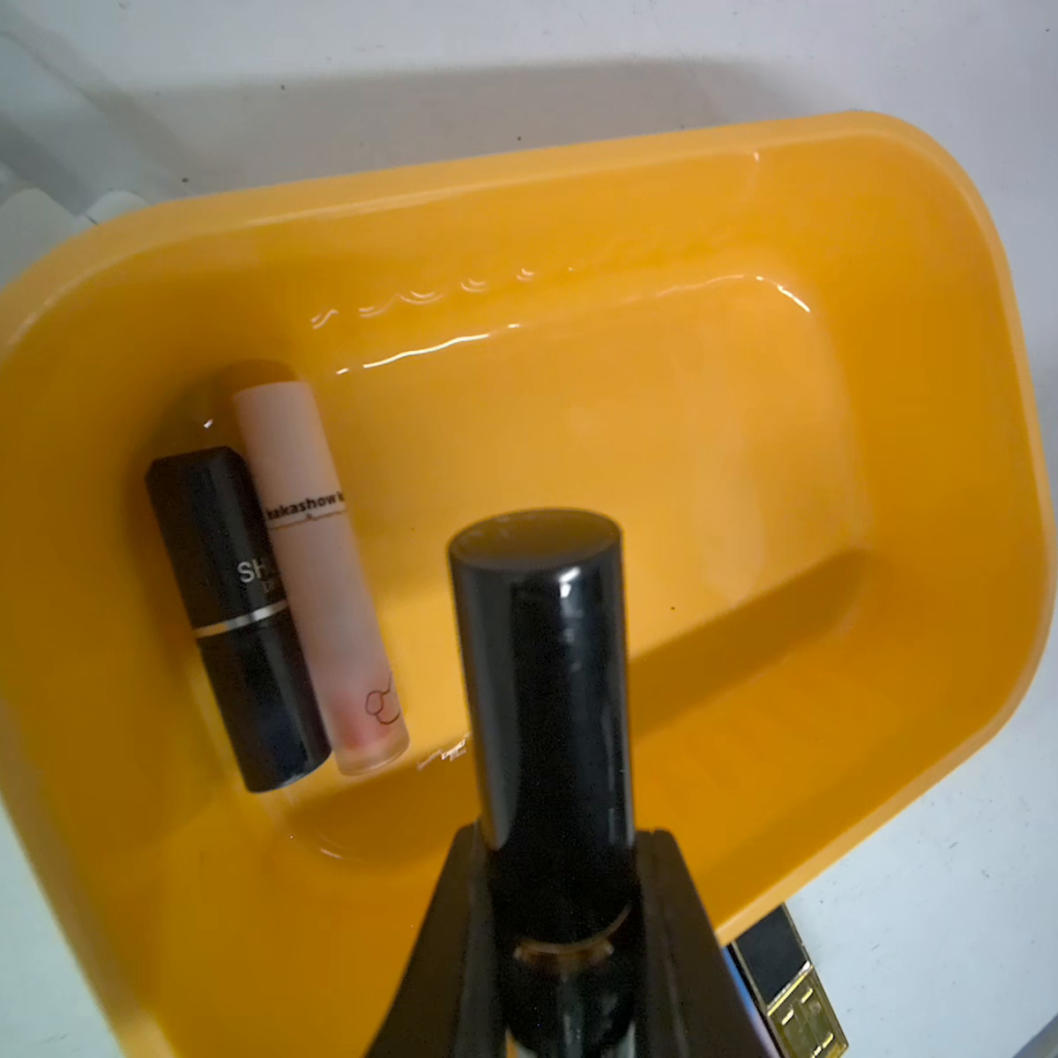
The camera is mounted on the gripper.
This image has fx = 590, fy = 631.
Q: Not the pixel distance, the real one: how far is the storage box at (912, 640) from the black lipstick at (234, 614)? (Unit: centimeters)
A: About 20.5 cm.
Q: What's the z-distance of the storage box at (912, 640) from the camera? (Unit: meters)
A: About 0.205 m.
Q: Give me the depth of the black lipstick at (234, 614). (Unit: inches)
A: About 5.4 in.
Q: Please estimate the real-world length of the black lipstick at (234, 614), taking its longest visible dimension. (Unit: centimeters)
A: About 7.5 cm.
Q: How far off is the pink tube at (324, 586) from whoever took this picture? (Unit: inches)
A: About 5.7 in.
